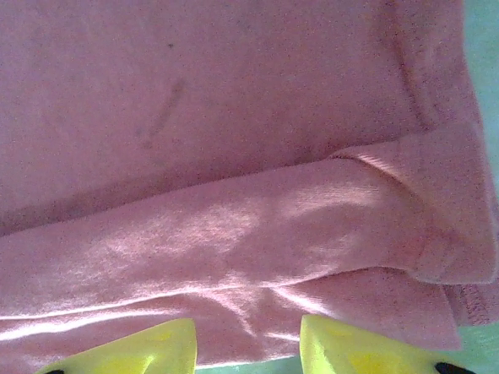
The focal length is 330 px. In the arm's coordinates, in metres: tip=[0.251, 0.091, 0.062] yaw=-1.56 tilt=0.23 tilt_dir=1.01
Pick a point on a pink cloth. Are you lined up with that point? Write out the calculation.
Pink cloth: at (241, 166)
Going straight down, the gripper lands at: (267, 262)
Error right in the picture: about -0.012 m
Error up in the picture: about 0.037 m
Picture right, in the arm's axes = (cos(yaw), sin(yaw)) = (cos(-1.56), sin(-1.56)) = (0.011, -1.000)
Picture up, in the arm's axes = (-sin(yaw), cos(yaw)) = (1.000, 0.011)
Move = error right * picture right + error up * picture up = -0.012 * (0.011, -1.000) + 0.037 * (1.000, 0.011) = (0.037, 0.012) m
Goal = tip + move = (0.251, 0.091) + (0.037, 0.012) = (0.288, 0.103) m
Distance to move = sqrt(0.037^2 + 0.012^2) = 0.039 m
Lined up (within 0.02 m)? 0.039 >= 0.02, so no
